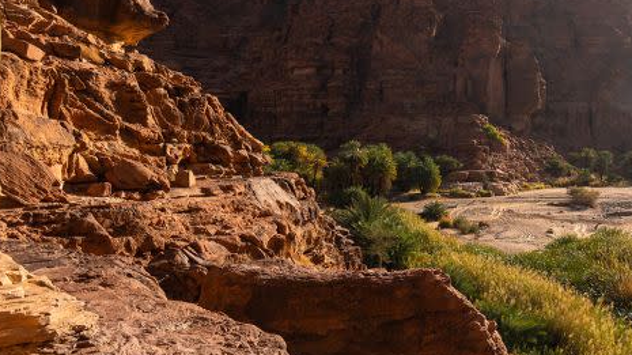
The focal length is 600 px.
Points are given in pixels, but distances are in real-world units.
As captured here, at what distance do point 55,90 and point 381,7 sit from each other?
161 ft

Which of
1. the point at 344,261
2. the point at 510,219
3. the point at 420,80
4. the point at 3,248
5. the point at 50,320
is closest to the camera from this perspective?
the point at 50,320

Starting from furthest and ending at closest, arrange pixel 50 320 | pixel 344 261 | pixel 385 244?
1. pixel 385 244
2. pixel 344 261
3. pixel 50 320

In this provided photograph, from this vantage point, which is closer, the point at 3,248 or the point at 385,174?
the point at 3,248

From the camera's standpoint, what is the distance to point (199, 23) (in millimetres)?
57766

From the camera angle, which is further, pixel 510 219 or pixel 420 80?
pixel 420 80

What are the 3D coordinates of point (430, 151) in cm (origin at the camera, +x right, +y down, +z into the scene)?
(919, -213, 4729)

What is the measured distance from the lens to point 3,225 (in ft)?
19.2

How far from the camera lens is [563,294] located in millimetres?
10963

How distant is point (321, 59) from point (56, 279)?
49.5m

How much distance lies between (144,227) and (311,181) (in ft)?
75.4

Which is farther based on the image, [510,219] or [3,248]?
[510,219]

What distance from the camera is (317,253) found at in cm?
1188

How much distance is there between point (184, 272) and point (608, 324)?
271 inches

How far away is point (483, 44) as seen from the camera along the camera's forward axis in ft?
172

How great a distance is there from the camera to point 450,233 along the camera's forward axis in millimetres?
25081

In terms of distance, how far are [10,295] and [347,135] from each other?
46.7 metres

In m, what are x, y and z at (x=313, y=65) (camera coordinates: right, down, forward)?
(-0.13, -9.82, 51.98)

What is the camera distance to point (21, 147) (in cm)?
693

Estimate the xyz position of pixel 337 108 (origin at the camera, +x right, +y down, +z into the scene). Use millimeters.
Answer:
(1962, -6002, 50892)

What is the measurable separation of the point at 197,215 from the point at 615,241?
15.4m

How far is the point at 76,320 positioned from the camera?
11.8 ft

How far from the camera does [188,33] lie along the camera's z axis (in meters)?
57.3
